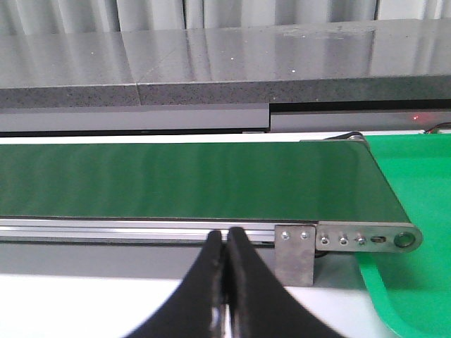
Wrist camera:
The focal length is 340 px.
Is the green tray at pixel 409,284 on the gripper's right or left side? My answer: right.
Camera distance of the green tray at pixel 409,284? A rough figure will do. About 30 cm.
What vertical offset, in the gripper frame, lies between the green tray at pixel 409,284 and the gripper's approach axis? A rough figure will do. Just 13 cm down.
